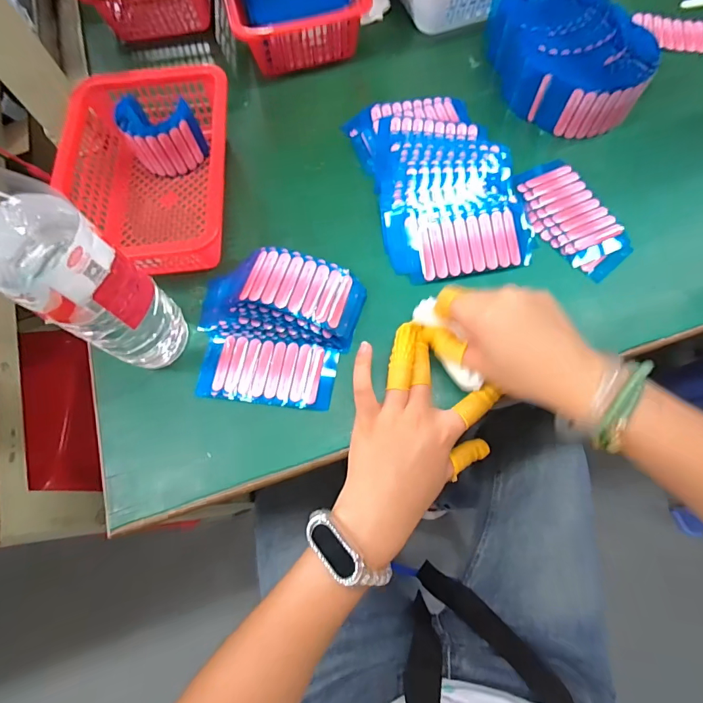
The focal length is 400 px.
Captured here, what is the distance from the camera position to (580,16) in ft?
1.37

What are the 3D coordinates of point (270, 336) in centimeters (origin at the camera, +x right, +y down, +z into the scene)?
(-7.4, -1.4, 36.6)

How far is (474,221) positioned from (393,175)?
0.325ft

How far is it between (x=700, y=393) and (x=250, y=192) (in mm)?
1262

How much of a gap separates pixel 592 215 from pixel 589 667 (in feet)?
1.58

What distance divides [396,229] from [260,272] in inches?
5.47

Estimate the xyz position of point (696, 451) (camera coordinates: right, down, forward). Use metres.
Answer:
(0.216, 0.062, 0.252)

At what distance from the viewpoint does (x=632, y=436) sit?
0.26 m

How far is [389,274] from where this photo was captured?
38.7 cm

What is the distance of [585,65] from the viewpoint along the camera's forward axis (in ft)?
1.29

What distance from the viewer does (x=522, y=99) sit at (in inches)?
16.97

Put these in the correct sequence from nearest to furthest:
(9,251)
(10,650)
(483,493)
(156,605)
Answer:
1. (9,251)
2. (483,493)
3. (10,650)
4. (156,605)

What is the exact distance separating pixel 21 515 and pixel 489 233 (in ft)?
1.65

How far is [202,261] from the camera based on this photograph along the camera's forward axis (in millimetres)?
382

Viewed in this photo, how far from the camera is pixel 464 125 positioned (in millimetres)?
430

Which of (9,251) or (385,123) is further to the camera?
(385,123)

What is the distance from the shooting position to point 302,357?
1.154 ft

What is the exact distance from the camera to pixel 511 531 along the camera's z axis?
52.2cm

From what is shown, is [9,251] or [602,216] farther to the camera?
[602,216]

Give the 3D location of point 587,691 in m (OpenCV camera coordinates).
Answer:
(0.243, 0.349, 0.413)

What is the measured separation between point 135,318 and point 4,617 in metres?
1.74

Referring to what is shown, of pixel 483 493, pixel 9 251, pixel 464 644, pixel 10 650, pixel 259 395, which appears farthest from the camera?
pixel 10 650

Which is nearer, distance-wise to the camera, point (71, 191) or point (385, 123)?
point (71, 191)
